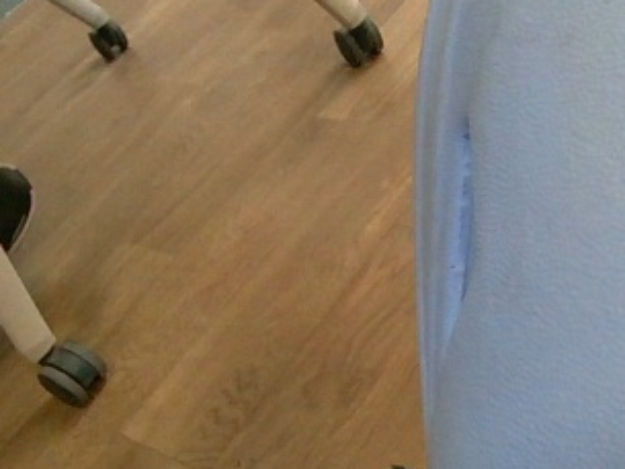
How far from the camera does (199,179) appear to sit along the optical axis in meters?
1.039

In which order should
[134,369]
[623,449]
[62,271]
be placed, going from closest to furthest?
[623,449], [134,369], [62,271]

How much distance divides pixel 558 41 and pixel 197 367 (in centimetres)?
71.8

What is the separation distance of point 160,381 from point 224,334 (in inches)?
2.93

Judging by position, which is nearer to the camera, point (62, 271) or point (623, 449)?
point (623, 449)

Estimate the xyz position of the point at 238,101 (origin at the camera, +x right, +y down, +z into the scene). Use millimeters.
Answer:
(-101, -182, 1168)

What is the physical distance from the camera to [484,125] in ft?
0.264

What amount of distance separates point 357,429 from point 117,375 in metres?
0.285

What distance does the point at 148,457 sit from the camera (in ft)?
2.324

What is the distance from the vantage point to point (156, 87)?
4.328 ft

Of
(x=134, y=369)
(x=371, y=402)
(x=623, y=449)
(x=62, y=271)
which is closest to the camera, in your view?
(x=623, y=449)

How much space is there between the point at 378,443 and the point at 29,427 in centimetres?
38.1

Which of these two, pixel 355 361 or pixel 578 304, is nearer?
pixel 578 304

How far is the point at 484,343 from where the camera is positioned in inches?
2.88

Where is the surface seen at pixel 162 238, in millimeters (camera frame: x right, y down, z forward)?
(-172, 6, 964)

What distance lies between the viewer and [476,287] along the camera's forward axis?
76 mm

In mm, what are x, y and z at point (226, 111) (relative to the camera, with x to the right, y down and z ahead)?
(-117, -167, 1162)

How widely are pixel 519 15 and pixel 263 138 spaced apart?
0.987m

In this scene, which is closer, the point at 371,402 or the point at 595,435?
the point at 595,435

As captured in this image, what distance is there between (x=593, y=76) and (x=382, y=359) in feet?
2.029

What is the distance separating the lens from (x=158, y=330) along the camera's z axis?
83.2 cm

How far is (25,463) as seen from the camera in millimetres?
772

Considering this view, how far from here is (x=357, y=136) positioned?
3.194 ft
